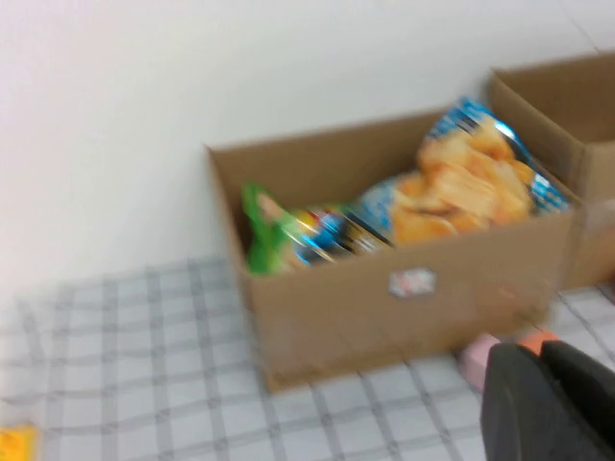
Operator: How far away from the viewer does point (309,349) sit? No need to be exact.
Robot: 21 in or so.
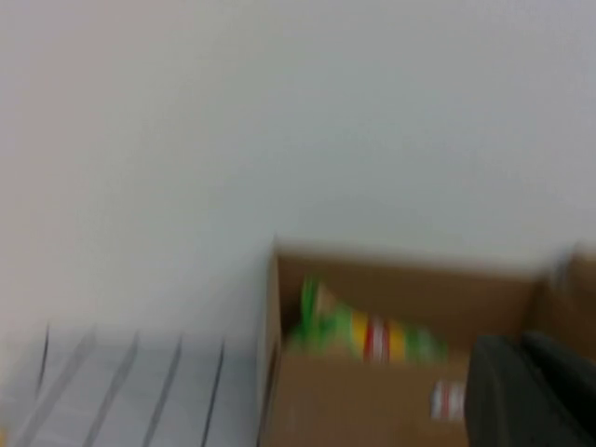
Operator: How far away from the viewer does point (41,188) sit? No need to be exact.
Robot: 23 in or so.
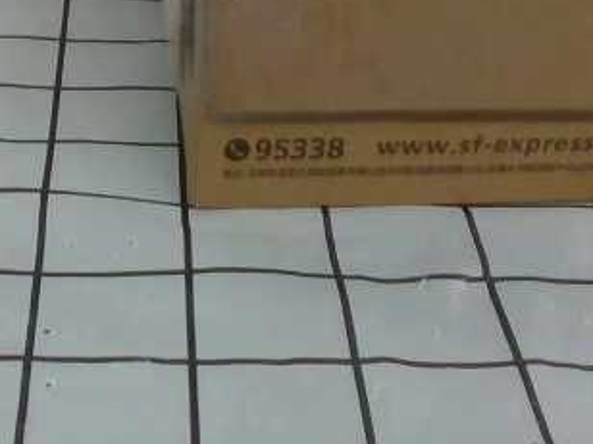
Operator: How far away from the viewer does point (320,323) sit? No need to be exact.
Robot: 14 in or so.
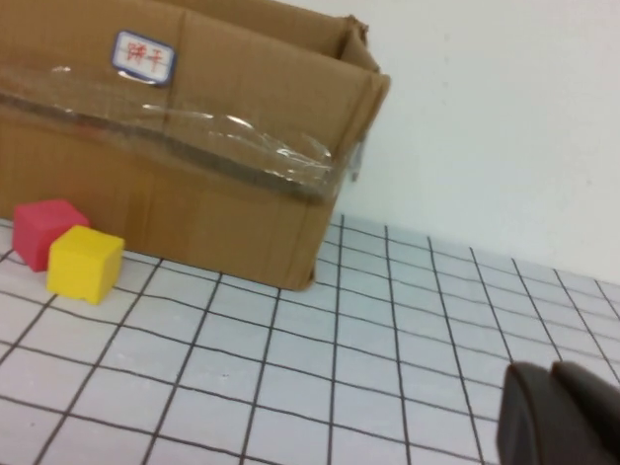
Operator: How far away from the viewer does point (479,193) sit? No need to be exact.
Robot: 24 in or so.
